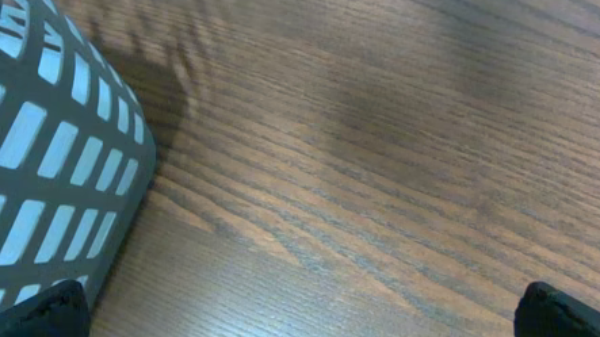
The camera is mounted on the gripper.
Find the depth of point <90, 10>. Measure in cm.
about 33.8 centimetres
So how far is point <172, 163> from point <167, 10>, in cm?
about 12.0 centimetres
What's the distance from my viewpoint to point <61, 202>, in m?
about 0.192 metres
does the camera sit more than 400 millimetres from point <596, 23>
nope
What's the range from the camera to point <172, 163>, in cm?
about 30.3 centimetres
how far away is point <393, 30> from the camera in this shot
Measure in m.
about 0.305 metres
